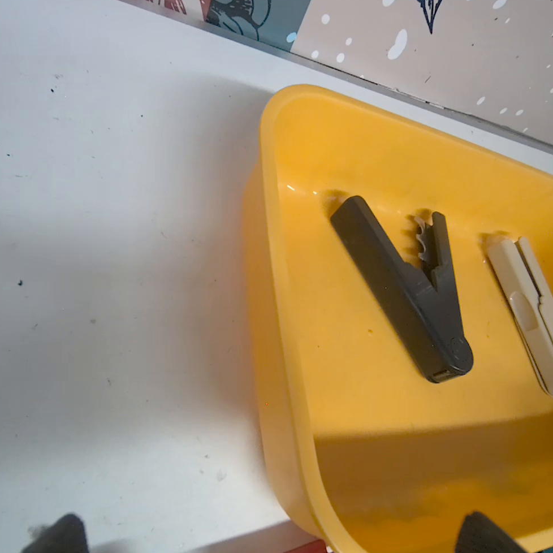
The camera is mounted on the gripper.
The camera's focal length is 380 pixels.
Under 50 cm from my fingertips to the black pruning pliers? -> Yes.
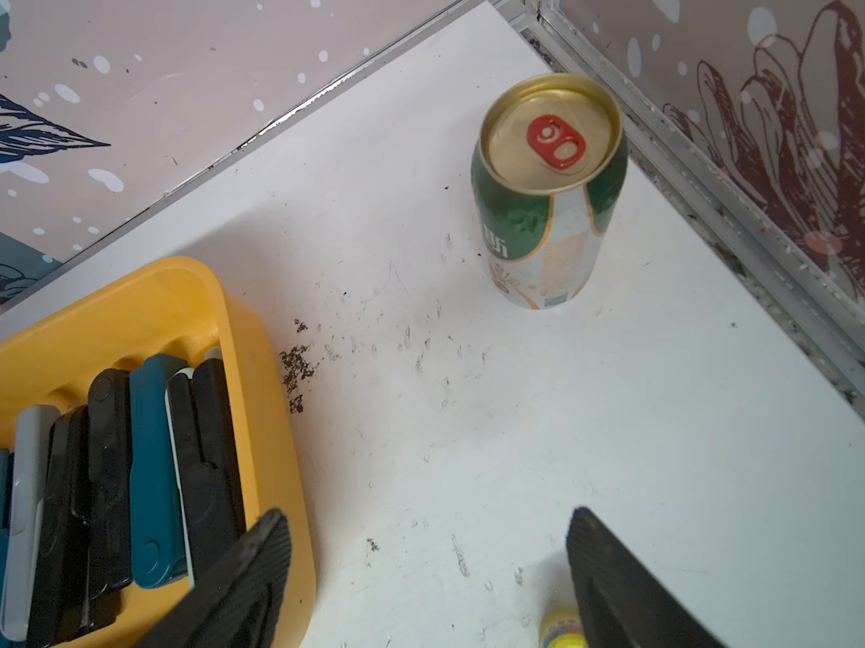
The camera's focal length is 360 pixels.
Under 6 cm from my fingertips to the can @ column 551, row 154? -> No.
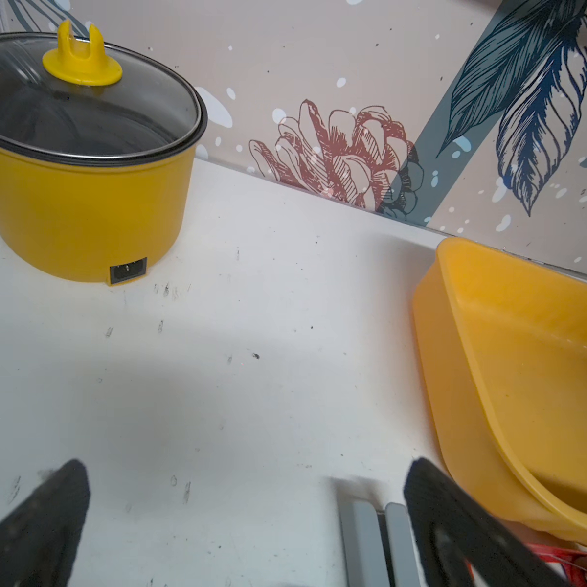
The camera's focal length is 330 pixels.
Under 30 cm from my fingertips to the yellow pot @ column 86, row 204? -> Yes.
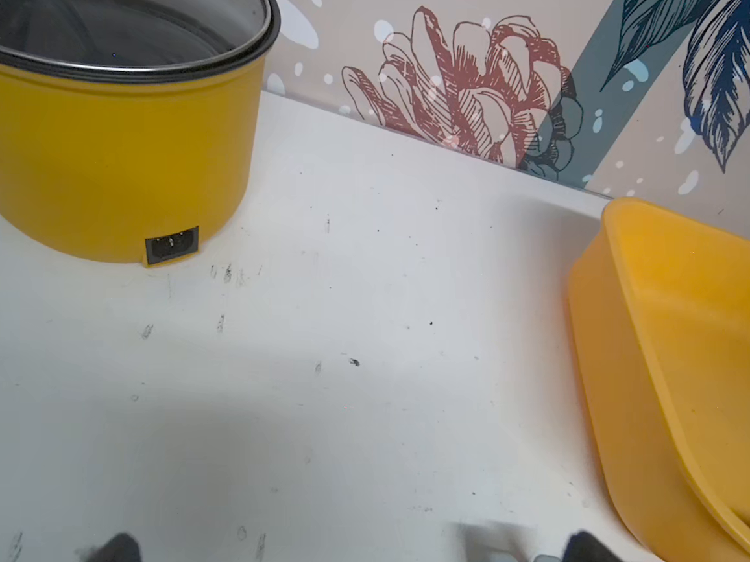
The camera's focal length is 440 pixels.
Under 46 cm from my fingertips to the yellow pot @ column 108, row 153? -> Yes.
